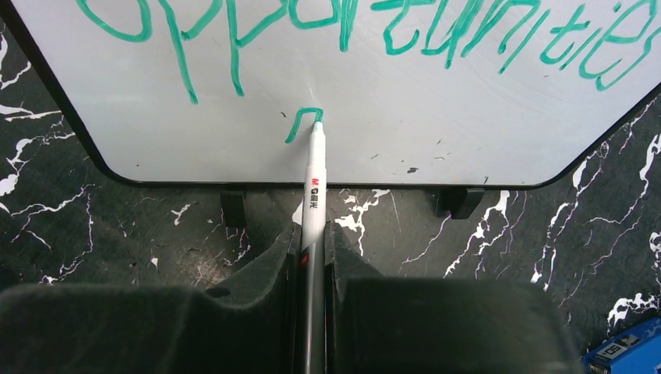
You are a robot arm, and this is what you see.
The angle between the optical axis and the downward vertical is 12°.
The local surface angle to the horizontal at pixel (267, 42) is 54°.
